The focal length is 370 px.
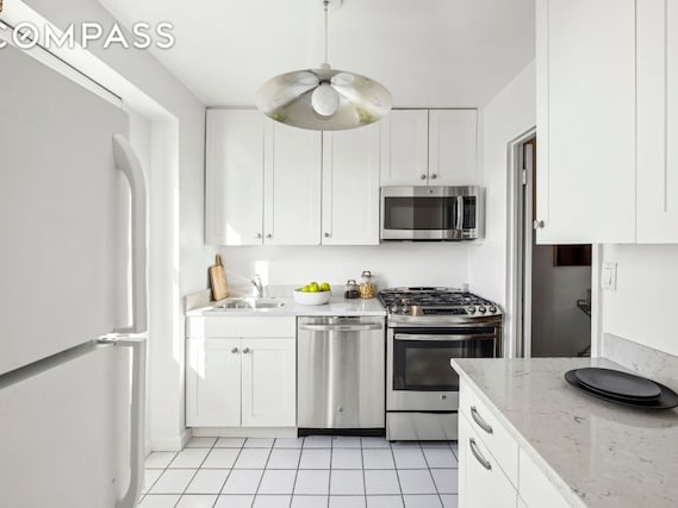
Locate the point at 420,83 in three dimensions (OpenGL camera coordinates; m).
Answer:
(0.54, 1.13, -2.46)

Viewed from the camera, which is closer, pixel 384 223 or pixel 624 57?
pixel 624 57

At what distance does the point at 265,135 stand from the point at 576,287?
9.22 ft

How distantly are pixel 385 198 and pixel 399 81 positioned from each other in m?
0.81

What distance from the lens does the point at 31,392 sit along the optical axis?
0.60m

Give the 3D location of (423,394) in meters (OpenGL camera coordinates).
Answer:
(0.57, -0.94, -2.50)

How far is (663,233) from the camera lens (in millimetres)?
861

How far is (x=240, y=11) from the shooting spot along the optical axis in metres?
1.70

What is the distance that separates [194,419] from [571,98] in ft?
8.98

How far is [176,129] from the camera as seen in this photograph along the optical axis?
243 cm

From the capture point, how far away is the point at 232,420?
2556 millimetres

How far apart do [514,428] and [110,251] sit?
105cm

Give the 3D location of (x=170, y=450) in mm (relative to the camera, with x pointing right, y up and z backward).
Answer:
(-1095, -1284, -2446)

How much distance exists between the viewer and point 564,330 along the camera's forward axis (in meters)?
3.10

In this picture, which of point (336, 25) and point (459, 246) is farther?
point (459, 246)

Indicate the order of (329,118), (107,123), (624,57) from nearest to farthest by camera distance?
(107,123)
(624,57)
(329,118)

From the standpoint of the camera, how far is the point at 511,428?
95 cm

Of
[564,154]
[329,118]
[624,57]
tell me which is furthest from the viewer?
[329,118]

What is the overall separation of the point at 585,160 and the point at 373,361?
5.93ft

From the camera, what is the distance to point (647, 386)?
3.60ft

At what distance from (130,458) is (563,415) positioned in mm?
1086

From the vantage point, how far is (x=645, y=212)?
911mm

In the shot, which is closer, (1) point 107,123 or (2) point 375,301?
(1) point 107,123
